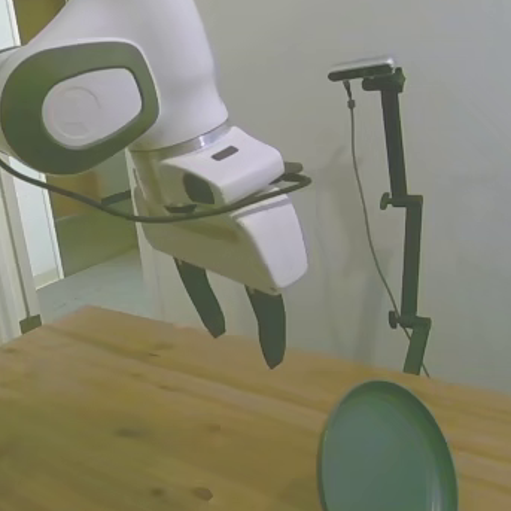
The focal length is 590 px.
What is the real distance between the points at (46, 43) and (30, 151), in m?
0.073
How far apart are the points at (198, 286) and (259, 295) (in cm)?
10.3
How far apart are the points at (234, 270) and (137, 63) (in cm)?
18.4
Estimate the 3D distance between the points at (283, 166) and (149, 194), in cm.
11.4
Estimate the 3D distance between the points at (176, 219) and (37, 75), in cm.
19.7
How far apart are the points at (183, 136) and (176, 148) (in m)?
0.011
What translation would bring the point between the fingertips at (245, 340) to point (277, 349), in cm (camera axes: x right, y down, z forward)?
2.4, 0.1, -4.2
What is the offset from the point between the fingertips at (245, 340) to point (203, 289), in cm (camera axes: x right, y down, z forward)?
-4.0, -4.8, 1.3
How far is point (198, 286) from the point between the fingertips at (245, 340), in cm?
6.9
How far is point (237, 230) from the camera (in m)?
0.457
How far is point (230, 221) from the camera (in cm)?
45.9
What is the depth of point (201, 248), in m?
0.513
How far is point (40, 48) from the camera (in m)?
0.395
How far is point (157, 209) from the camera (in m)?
0.557
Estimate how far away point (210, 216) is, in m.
0.481
